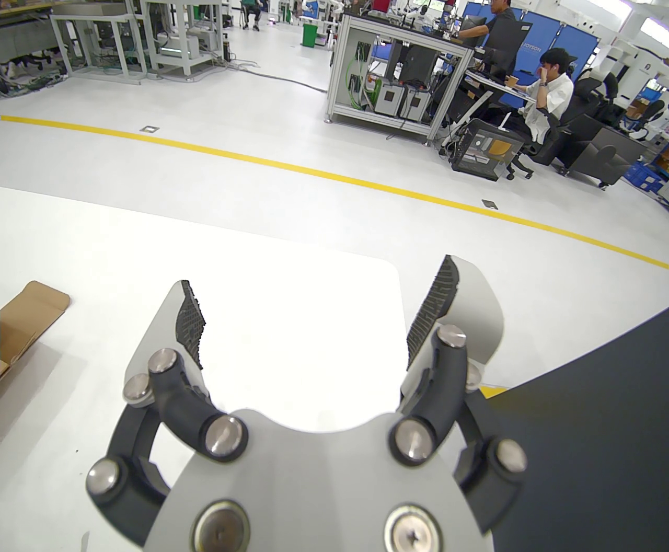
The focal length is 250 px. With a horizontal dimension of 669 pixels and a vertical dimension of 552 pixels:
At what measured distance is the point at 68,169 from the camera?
1.577m

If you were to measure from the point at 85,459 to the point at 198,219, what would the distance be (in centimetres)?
139.1

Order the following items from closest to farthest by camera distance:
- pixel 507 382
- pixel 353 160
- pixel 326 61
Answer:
pixel 507 382 < pixel 353 160 < pixel 326 61

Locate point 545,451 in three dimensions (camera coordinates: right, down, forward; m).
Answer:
(0.566, 0.458, 0.574)

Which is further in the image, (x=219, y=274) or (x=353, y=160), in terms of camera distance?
(x=353, y=160)

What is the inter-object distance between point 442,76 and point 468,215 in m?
2.413

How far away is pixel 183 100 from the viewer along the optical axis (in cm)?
251.2

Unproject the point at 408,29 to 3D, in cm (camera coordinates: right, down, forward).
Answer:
(76.3, -211.5, 204.0)

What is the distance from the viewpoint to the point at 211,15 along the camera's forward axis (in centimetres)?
324.5

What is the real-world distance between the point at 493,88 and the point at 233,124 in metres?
2.445

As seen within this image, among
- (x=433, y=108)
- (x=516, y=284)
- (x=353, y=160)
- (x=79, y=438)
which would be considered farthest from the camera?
(x=433, y=108)

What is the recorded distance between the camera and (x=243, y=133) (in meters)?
2.184

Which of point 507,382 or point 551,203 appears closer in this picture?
point 507,382

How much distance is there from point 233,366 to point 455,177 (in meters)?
2.565

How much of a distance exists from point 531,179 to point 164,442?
11.823ft

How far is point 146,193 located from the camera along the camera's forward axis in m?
1.516

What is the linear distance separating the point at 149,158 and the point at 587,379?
2483 mm

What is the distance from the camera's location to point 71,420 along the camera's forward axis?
0.787 ft

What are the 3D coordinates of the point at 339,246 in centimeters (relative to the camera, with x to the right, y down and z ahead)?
(9.2, -12.6, 143.6)

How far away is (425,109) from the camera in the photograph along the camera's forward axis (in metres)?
2.456

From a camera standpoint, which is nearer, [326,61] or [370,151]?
[370,151]

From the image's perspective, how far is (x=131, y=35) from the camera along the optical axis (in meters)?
2.901

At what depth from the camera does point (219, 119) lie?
2.306 metres
